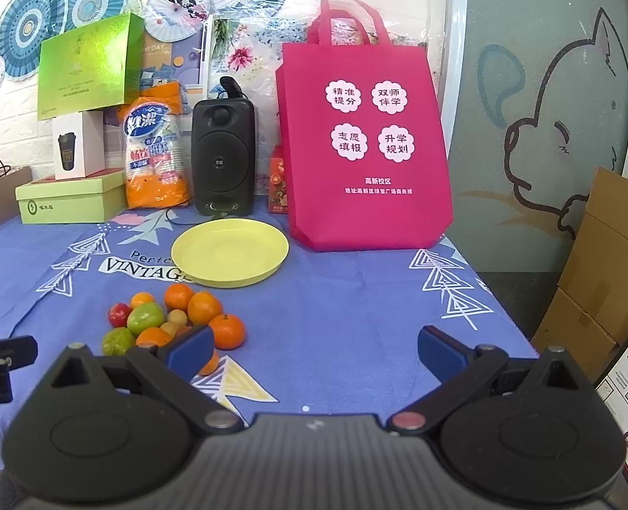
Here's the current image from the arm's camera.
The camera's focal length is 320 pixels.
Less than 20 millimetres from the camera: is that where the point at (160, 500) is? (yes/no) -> No
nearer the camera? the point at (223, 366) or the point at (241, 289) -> It's the point at (223, 366).
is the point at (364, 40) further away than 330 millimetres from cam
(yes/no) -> Yes
